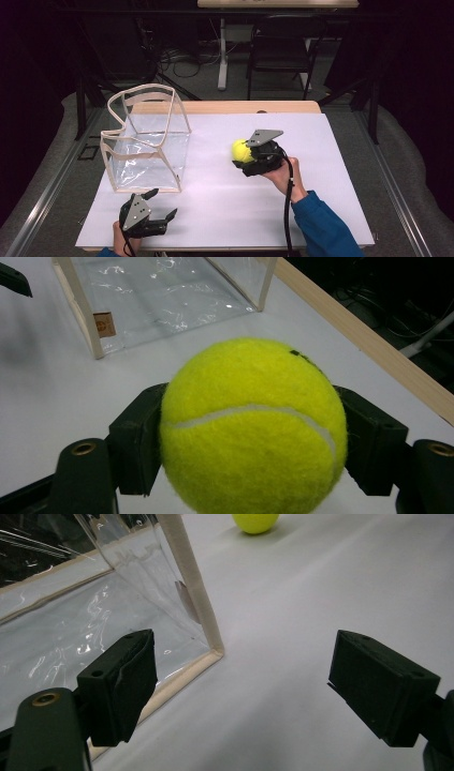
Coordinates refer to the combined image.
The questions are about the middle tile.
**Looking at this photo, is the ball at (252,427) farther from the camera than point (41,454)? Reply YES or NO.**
NO

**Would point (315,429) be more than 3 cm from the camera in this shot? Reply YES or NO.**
YES

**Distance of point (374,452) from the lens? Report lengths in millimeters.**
~70 mm

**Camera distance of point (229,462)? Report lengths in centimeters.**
~6.1 cm

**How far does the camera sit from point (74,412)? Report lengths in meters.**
~0.232 m

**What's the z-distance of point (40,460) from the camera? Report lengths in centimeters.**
~20.3 cm

